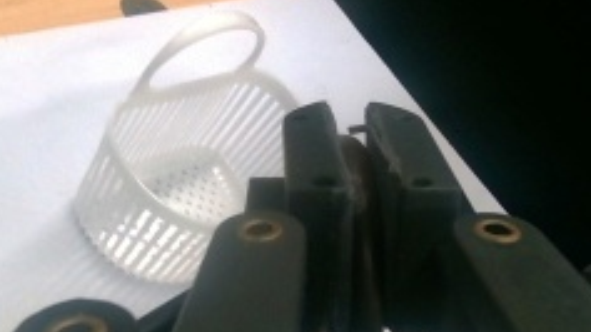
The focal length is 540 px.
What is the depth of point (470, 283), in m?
0.074
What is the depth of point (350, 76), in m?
0.592
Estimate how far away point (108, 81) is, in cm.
39.7
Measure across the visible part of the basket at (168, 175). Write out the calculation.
True size ≈ 14.7 cm
Edge pixels: (103, 253), (254, 67)
Size in the image = √((254 - 103)² + (253 - 67)²) = 240 px
